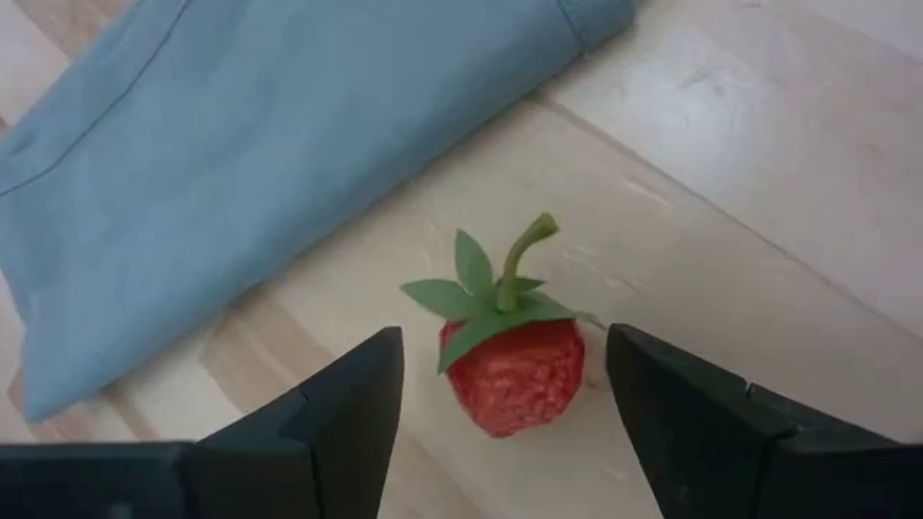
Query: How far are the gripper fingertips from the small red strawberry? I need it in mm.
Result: 19 millimetres.
